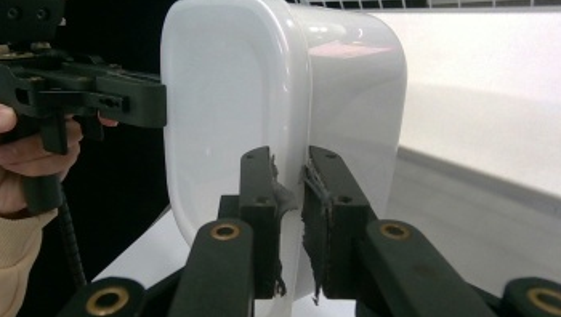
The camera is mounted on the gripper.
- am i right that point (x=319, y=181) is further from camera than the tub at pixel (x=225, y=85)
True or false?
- false
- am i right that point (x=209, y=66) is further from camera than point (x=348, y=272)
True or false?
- true
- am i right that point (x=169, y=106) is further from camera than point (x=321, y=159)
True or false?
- true
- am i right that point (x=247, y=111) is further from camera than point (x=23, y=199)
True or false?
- false
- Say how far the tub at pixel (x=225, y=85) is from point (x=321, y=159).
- 6.8 cm
